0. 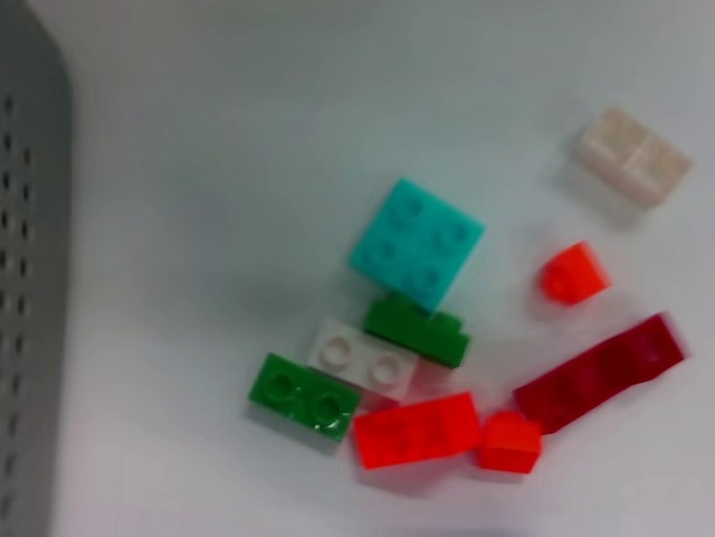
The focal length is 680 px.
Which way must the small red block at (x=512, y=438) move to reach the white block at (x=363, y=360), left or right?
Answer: left
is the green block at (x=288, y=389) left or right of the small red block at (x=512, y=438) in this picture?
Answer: left
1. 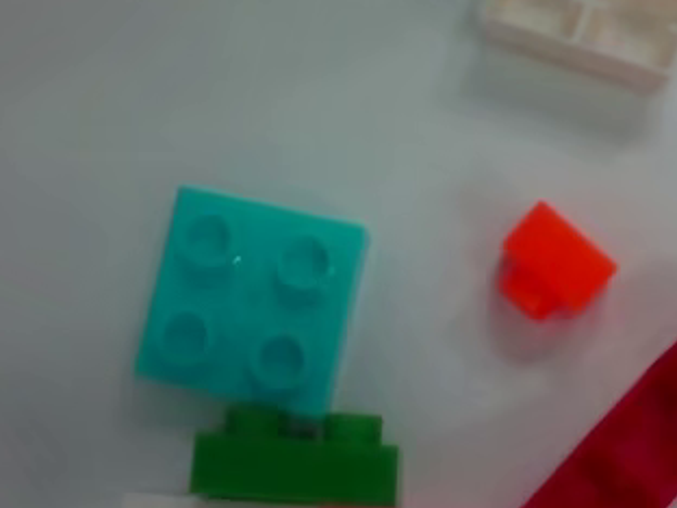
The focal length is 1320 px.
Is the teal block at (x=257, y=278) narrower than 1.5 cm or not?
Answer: no
